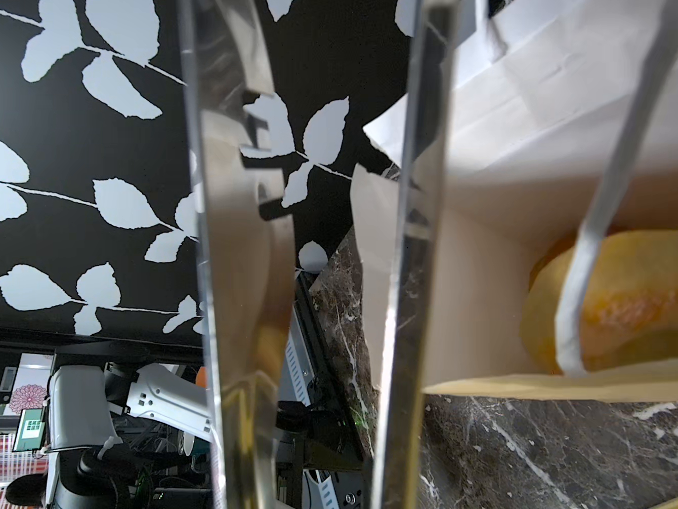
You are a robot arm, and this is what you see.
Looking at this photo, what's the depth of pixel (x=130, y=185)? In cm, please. roughly 50cm
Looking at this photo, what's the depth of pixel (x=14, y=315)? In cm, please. roughly 56cm
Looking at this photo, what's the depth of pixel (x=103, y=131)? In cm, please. roughly 45cm
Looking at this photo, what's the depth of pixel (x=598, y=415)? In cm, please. roughly 30cm
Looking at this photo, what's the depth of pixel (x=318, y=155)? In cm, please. roughly 59cm
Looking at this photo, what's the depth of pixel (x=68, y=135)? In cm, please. roughly 44cm
